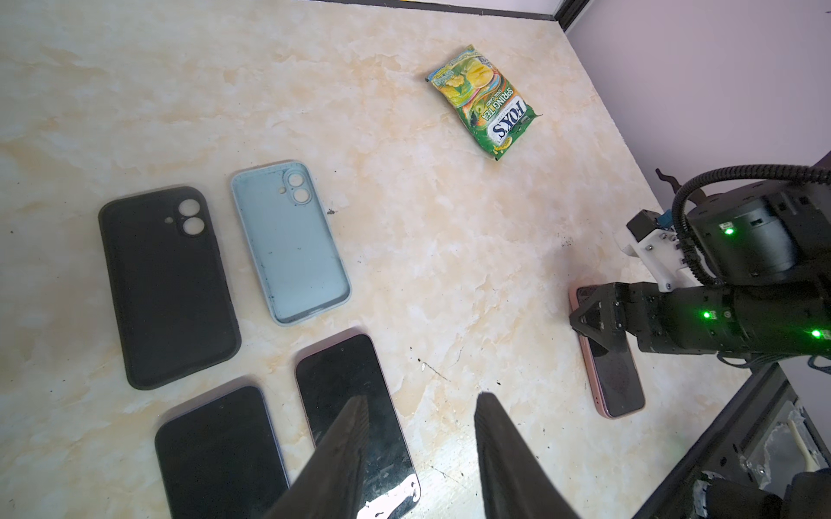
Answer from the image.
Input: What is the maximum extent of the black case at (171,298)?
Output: about 15.1 centimeters
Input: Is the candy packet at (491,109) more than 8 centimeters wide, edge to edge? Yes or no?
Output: yes
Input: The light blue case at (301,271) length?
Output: about 15.4 centimeters
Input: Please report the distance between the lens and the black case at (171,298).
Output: about 23.9 centimeters
